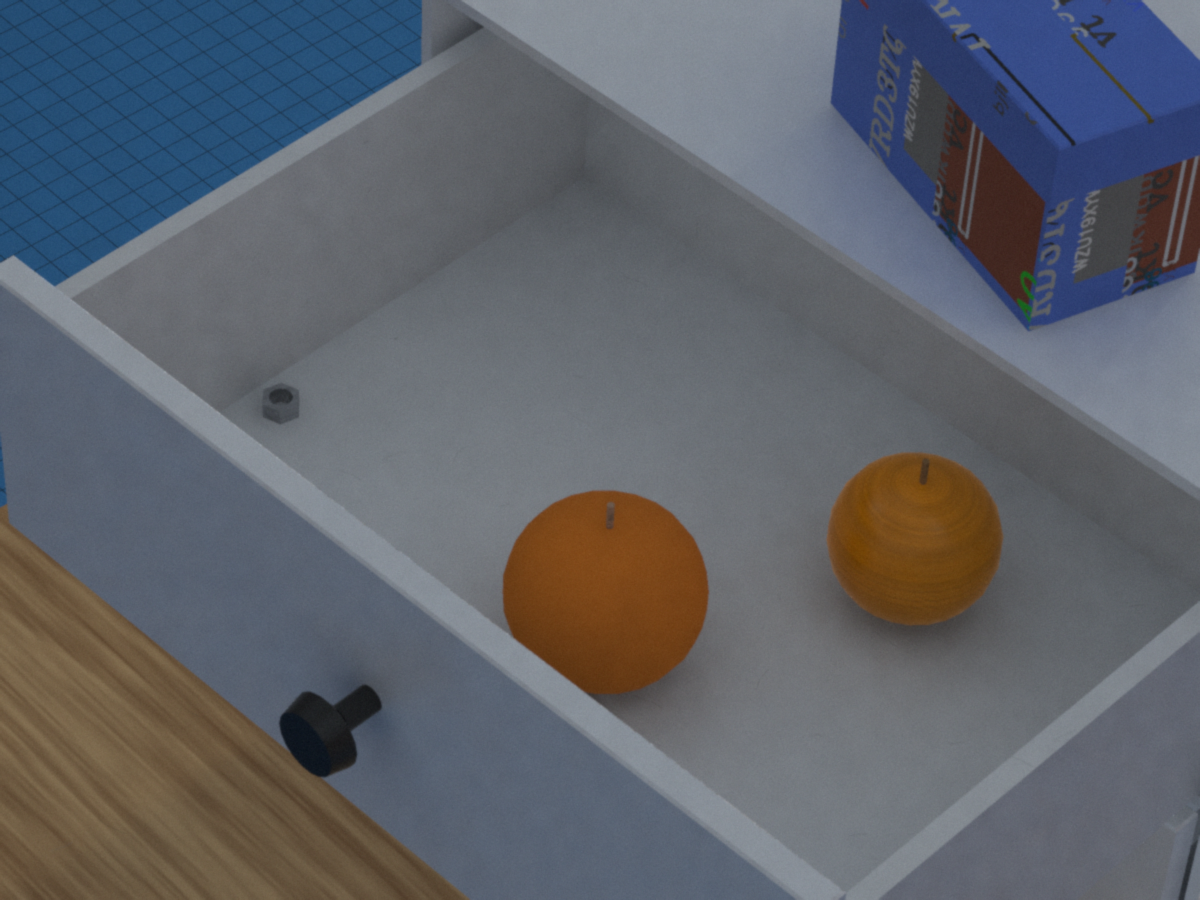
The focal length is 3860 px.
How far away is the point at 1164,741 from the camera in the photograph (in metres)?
1.227

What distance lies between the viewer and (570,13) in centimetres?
135.0

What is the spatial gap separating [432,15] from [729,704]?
272 mm

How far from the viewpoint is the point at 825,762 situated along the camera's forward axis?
50.32 inches

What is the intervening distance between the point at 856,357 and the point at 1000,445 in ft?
0.225

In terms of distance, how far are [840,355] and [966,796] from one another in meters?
0.304

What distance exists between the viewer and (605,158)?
4.801ft

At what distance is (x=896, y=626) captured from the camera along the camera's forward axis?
132.2 centimetres

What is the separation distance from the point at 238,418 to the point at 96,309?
0.100 metres

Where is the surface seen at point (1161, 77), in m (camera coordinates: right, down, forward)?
(0.177, -0.117, 1.216)

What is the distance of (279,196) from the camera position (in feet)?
4.390

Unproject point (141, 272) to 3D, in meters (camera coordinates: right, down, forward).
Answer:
(-0.155, -0.060, 1.302)

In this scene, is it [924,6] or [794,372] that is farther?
[794,372]

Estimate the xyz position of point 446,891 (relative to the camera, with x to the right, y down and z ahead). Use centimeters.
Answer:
(-6.2, 17.9, 156.8)

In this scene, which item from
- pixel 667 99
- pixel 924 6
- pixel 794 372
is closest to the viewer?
pixel 924 6

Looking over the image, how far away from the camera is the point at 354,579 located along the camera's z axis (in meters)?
1.181

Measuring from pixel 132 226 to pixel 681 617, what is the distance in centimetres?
168.8

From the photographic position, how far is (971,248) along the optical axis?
4.139 ft

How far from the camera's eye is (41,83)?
3005mm

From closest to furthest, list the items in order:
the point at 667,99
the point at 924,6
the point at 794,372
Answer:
the point at 924,6 < the point at 667,99 < the point at 794,372

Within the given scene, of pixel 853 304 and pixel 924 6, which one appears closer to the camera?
pixel 924 6

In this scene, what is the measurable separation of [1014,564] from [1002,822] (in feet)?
0.661
